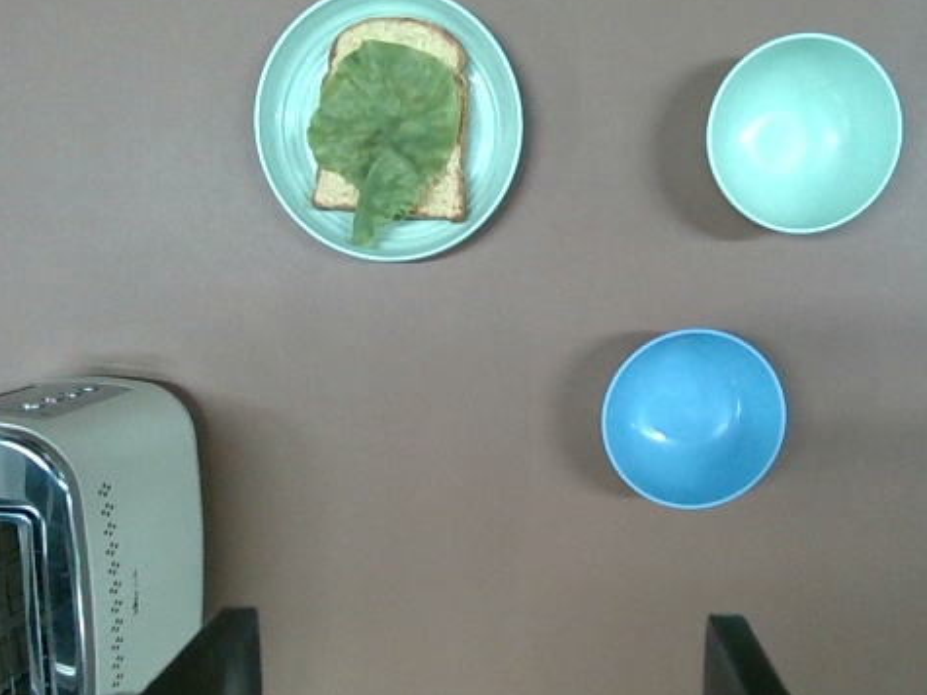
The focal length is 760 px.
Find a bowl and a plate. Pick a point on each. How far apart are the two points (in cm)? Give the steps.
Bowl: pixel (805, 122), depth ≈ 55.9 cm
Plate: pixel (287, 92), depth ≈ 56.9 cm
Offset across the image ≈ 38.8 cm
Depth offset = 56.9 − 55.9 = 1.0 cm
Total distance = √(offset across the image² + depth offset²) = √(38.8² + 1.0²) = 38.8 cm
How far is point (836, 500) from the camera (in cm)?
61.8
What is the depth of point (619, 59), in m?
0.571
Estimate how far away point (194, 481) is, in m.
0.598
